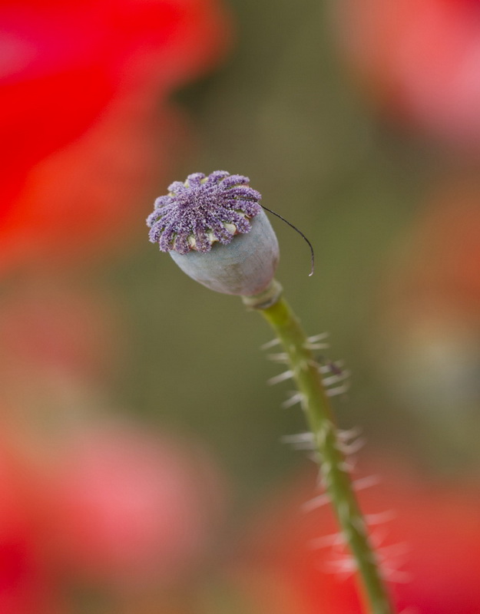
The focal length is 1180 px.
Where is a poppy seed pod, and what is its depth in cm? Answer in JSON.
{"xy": [217, 233], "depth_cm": 11.9}
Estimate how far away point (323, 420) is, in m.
0.13
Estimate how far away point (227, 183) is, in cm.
12.5
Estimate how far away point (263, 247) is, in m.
0.12
